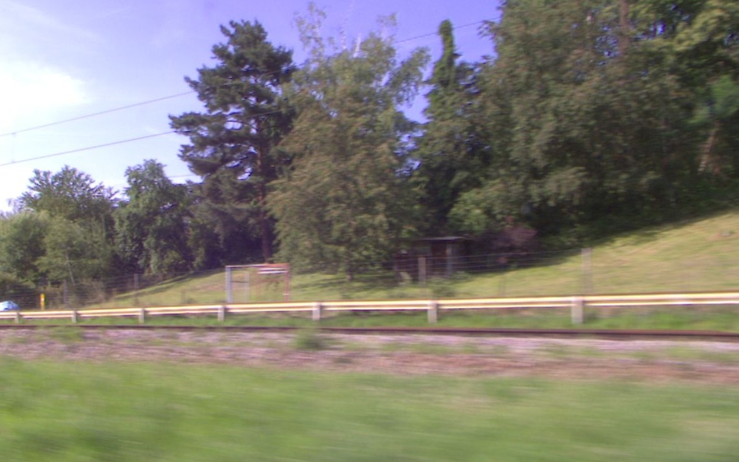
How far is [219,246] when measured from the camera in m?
56.3

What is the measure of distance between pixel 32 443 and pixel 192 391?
2.19m

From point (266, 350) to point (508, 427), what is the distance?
22.9ft

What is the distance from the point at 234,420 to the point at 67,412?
71.4 inches

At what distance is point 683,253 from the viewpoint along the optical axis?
32.1m

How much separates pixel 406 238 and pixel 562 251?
8.71 m

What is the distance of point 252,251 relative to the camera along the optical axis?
181 ft

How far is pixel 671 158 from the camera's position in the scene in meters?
48.9

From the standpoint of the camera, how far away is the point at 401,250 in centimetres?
3506

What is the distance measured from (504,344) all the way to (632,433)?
268 inches

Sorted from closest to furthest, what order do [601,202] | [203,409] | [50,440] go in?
[50,440] < [203,409] < [601,202]

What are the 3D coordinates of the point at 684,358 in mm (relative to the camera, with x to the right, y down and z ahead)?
(4347, 1747, 10109)

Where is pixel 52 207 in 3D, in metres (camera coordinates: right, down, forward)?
(-27.89, -2.19, 57.32)

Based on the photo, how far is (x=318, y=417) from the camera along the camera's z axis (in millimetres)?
6184

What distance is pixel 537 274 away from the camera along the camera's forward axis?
1327 inches

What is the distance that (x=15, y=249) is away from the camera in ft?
160

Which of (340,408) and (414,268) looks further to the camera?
(414,268)

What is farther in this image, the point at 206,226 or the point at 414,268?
the point at 206,226

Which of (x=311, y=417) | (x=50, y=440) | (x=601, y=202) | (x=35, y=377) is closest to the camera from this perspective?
(x=50, y=440)

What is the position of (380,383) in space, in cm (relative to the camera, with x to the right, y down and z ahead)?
(14, 188, 869)

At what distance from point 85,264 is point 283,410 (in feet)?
147

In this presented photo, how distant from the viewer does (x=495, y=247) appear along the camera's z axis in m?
36.0

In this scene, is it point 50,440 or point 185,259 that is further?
point 185,259
